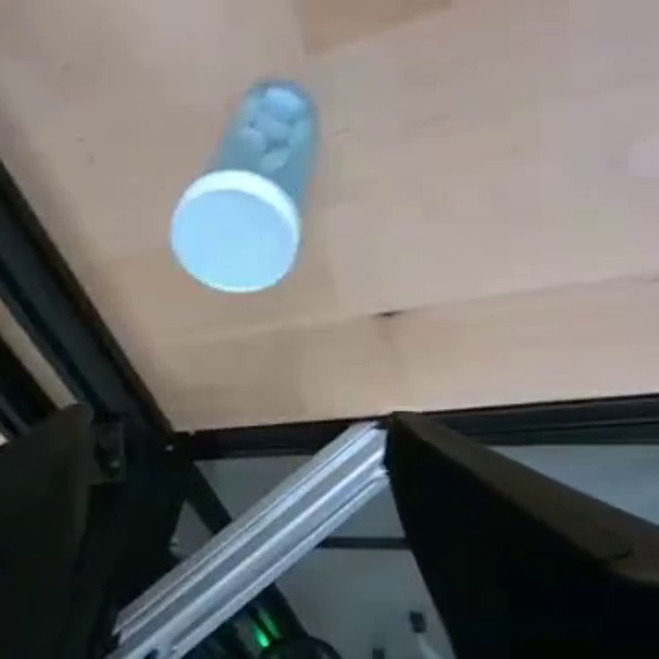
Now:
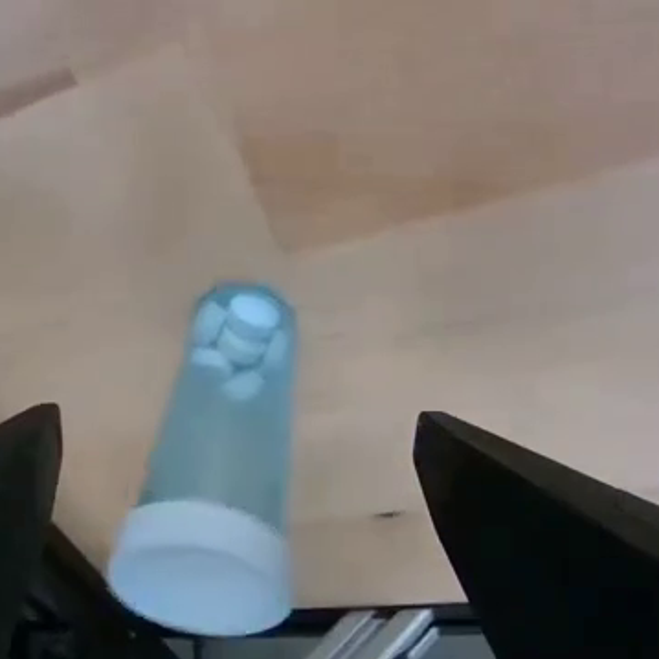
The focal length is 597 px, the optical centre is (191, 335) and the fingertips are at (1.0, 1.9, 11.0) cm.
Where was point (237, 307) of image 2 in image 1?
[271, 96]
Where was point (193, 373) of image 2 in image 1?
[237, 145]
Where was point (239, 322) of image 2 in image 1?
[272, 105]
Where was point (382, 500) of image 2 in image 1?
[385, 297]
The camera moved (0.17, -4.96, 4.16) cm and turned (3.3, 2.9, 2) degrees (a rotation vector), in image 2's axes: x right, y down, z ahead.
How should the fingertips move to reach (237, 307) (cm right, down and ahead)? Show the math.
In image 1: (271, 96)
Lens distortion: small
Without the rotation = (271, 96) rotated by (-3.3, -2.9, -2) degrees = (232, 134)
Shift in y = 134 - 307 = -173 px
Pixels from centre = 134 - 335 = -201 px
Depth = (focal length * move down - pixels from centre * move ahead) / shift = (597 * (-4.96) - (-201) * 4.16) / (-173) = (-2961.12 - (-836.16)) / (-173) = -2124.96 / (-173) = 12.3 cm
Right of the camera = (x - centre x) * depth / focal length = (237 - 191) * 12.3 / 597 = 0.9 cm
Down from the camera = (y - centre y) * depth / focal length = (307 - 335) * 12.3 / 597 = -0.6 cm
From the fingertips = (right, down, depth) - fingertips = (0.9, -0.6, 12.3) - (1.0, 1.9, 11.0) = (-0.1, -2.5, 1.3) cm
Between the fingers? no
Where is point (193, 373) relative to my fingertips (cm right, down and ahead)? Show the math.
In image 1: (237, 145)
Lens distortion: small
Without the rotation = (237, 145) rotated by (-3.3, -2.9, -2) degrees = (200, 182)
Shift in y = 182 - 373 = -191 px
Pixels from centre = 182 - 335 = -153 px
Depth = (focal length * move down - pixels from centre * move ahead) / shift = (597 * (-4.96) - (-153) * 4.16) / (-191) = (-2961.12 - (-636.48)) / (-191) = -2324.64 / (-191) = 12.2 cm
Right of the camera = (x - centre x) * depth / focal length = (193 - 191) * 12.2 / 597 = 0.0 cm
Down from the camera = (y - centre y) * depth / focal length = (373 - 335) * 12.2 / 597 = 0.8 cm
From the fingertips = (right, down, depth) - fingertips = (0.0, 0.8, 12.2) - (1.0, 1.9, 11.0) = (-1.0, -1.1, 1.2) cm
Between the fingers? maybe
